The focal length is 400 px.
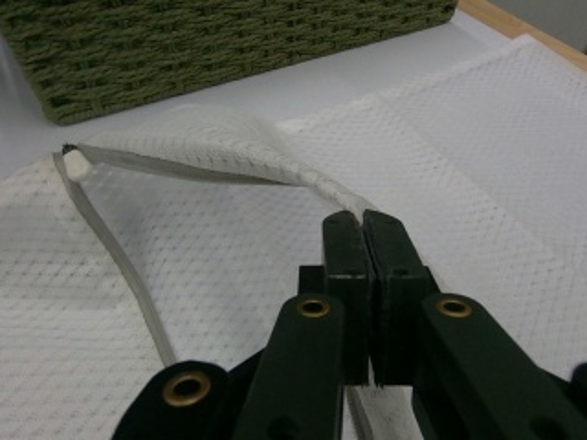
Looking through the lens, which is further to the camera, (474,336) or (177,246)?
(177,246)

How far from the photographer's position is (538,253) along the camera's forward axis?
0.218 meters

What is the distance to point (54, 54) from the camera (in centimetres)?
25.0

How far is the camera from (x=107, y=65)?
0.879 feet

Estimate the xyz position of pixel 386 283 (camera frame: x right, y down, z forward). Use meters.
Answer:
(0.018, 0.012, 0.077)

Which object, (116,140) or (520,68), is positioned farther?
(520,68)

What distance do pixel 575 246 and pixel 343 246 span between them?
0.203 meters

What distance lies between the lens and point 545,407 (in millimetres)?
47

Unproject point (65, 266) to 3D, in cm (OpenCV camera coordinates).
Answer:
(-11.0, 2.3, 20.1)

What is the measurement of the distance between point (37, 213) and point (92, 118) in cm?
11.4

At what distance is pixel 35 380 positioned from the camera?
0.581ft

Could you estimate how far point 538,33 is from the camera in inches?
16.95

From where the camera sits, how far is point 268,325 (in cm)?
19.0

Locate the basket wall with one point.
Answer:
(213,44)

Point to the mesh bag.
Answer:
(213, 151)

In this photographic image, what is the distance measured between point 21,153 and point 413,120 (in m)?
0.266

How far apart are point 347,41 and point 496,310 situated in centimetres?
26.1

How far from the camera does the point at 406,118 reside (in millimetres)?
293

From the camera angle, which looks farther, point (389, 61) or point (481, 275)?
point (389, 61)
